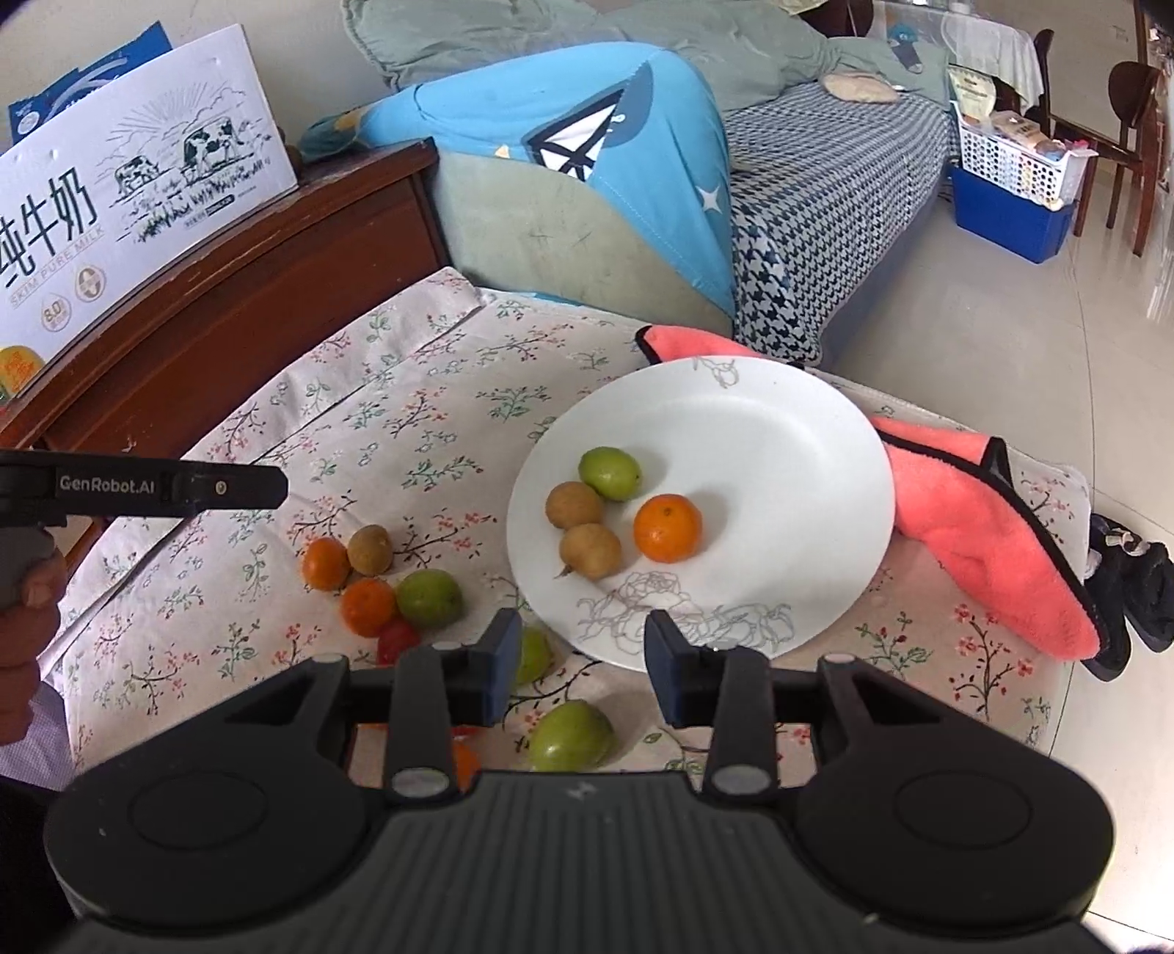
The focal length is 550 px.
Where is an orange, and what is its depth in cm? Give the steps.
Pixel: (666, 527)
Opposite edges: (633, 528), (702, 528)
Size in the image = 702 − 633 = 69 px
True size ≈ 3.2 cm
Distance = focal length × true size / size in the image = 550 × 3.2 / 69 = 25.5 cm
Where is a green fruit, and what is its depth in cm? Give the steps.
Pixel: (611, 474)
Opposite edges: (581, 457), (638, 488)
Size in the image = √((638 − 581)² + (488 − 457)²) = 65 px
True size ≈ 3.5 cm
Distance = focal length × true size / size in the image = 550 × 3.5 / 65 = 29.6 cm
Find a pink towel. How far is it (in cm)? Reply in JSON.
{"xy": [984, 529], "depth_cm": 20.6}
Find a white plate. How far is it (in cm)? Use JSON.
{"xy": [771, 441], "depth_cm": 29.2}
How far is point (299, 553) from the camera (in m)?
0.325
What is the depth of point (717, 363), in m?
0.329
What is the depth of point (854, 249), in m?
0.667
